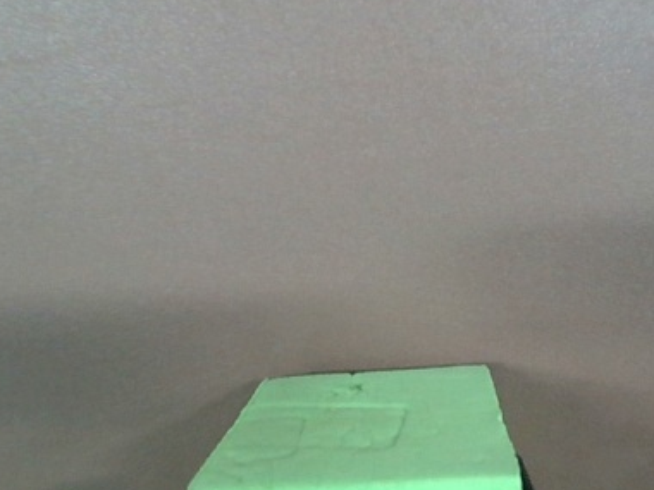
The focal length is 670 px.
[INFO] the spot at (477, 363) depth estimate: 17.7 centimeters
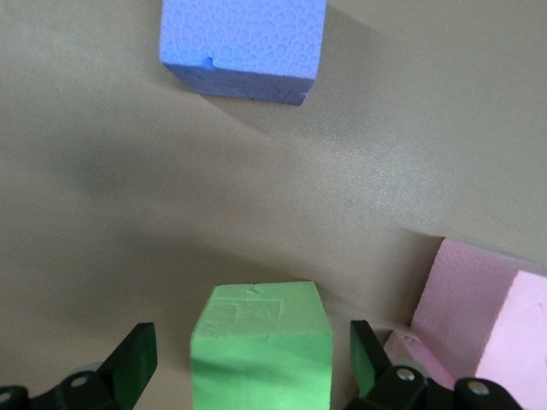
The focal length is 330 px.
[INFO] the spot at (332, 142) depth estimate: 18.5 centimeters
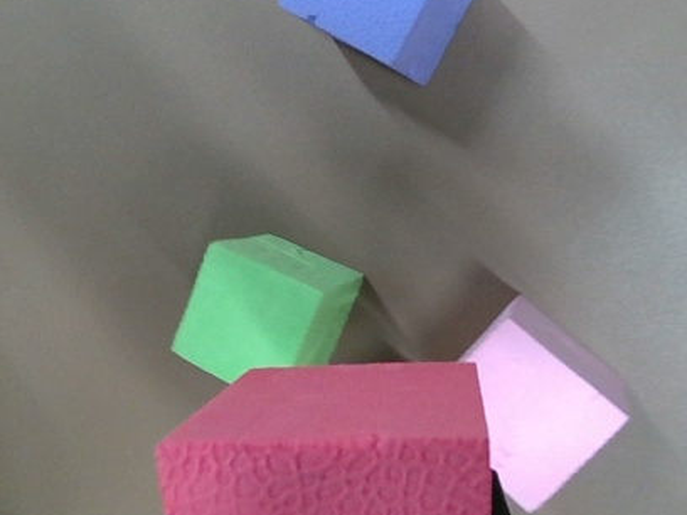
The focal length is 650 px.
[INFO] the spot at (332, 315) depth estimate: 32.1 centimeters
